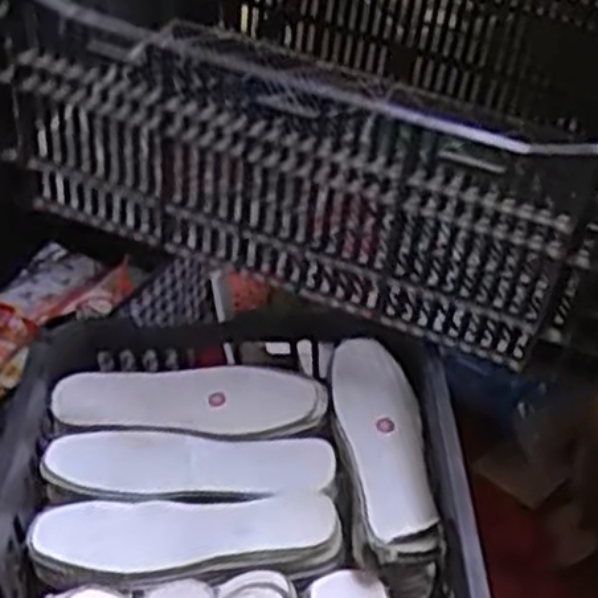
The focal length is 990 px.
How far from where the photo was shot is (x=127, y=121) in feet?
2.658

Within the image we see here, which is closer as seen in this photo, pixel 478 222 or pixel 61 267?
pixel 478 222

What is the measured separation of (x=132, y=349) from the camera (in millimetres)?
918

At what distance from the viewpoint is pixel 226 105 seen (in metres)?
0.746

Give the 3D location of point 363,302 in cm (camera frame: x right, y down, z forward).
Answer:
(5.5, 0.3, 84.1)

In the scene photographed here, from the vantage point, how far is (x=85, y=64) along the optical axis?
31.63 inches

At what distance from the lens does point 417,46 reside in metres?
1.078

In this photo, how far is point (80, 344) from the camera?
90.8 centimetres

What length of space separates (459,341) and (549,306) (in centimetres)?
9.3

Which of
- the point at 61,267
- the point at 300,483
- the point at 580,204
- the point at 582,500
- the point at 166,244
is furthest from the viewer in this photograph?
the point at 61,267

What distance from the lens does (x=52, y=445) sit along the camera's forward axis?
854mm

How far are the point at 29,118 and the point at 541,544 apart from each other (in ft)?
2.063

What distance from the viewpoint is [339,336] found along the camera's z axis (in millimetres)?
893

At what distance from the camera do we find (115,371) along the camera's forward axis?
92.2 centimetres

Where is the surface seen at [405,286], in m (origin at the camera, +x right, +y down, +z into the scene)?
(0.088, -0.010, 0.813)

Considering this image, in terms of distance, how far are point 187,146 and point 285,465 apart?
271 millimetres

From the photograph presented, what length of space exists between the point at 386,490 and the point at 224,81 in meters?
0.341

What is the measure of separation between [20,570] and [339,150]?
1.314 feet

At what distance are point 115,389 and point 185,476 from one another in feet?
0.386

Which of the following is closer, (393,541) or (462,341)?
(393,541)

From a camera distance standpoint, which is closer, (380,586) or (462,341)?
(380,586)

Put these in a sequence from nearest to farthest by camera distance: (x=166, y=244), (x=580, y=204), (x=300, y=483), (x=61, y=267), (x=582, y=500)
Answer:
(x=580, y=204)
(x=300, y=483)
(x=166, y=244)
(x=582, y=500)
(x=61, y=267)

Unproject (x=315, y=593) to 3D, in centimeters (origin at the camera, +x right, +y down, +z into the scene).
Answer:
(1.3, 21.5, 74.0)
